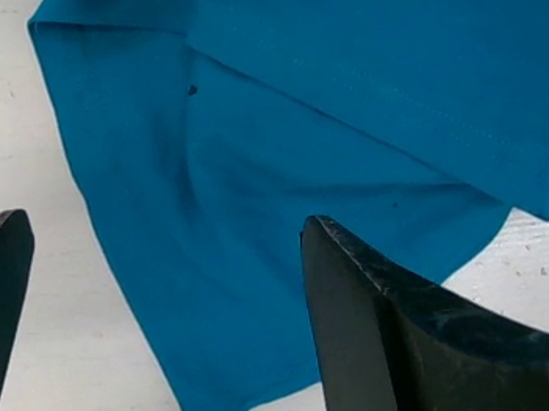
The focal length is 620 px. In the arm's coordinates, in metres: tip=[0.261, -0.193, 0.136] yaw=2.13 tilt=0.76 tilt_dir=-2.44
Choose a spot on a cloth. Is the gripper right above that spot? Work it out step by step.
Cloth: pixel (355, 0)
Where the gripper would land: (207, 167)
Offset right in the picture ≈ 0.055 m
Offset up in the picture ≈ 0.063 m
Picture right, in the arm's axes = (cos(yaw), sin(yaw)) = (cos(2.13), sin(2.13)) = (-0.531, 0.848)
Picture up, in the arm's axes = (-sin(yaw), cos(yaw)) = (-0.848, -0.531)
Move = offset right * picture right + offset up * picture up = 0.055 * (-0.531, 0.848) + 0.063 * (-0.848, -0.531) = (-0.083, 0.013) m
New position = tip + move = (0.261, -0.193) + (-0.083, 0.013) = (0.178, -0.180) m
Length of the move = sqrt((-0.083)^2 + 0.013^2) = 0.084 m
Lined up (within 0.02 m)? 0.084 >= 0.02, so no
